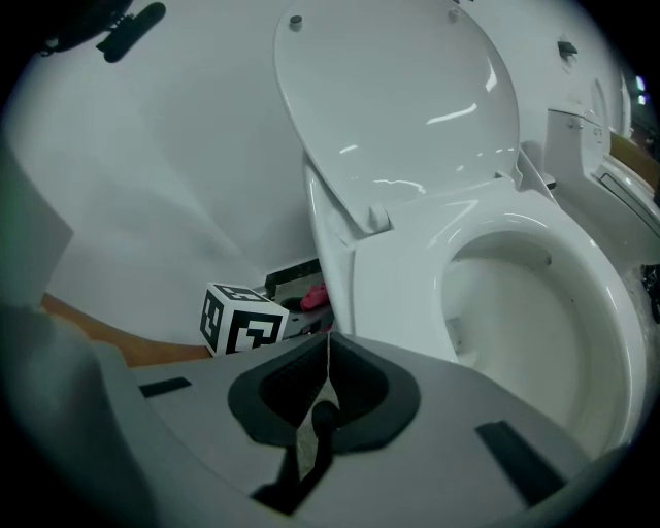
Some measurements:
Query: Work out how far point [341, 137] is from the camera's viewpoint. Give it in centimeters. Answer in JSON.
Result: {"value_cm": 16.6}
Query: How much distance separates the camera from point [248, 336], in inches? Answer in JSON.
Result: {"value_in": 5.1}
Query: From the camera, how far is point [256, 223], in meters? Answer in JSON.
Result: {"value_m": 0.574}
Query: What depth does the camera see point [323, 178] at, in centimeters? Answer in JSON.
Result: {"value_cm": 17.9}
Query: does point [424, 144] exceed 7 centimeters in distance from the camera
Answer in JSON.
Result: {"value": true}
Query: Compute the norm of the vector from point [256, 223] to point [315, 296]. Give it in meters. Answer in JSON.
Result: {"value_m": 0.472}
